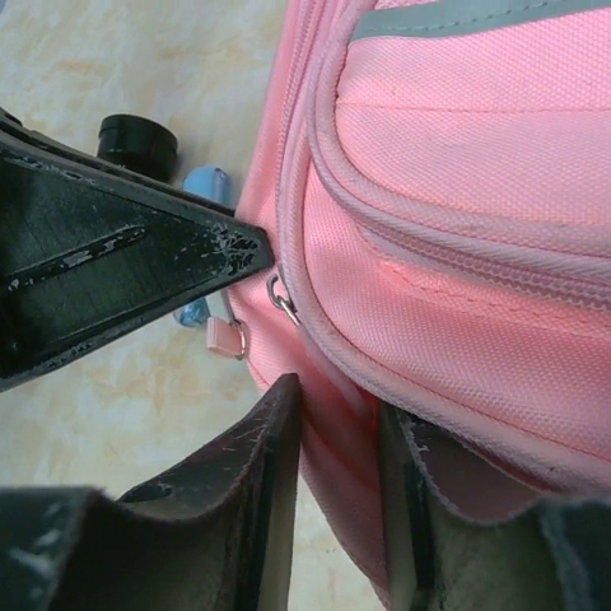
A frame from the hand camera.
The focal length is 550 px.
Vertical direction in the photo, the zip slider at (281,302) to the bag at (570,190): up.
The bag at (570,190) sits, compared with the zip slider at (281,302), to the right in the photo.
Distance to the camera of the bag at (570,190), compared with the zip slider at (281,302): closer.
